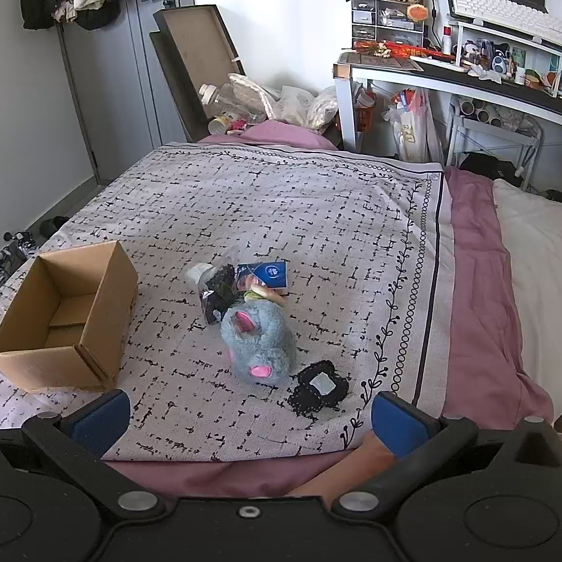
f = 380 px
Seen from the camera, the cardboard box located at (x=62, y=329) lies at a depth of 0.54 m.
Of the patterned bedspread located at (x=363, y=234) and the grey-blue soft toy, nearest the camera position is the grey-blue soft toy.
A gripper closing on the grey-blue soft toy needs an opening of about 0.07 m.
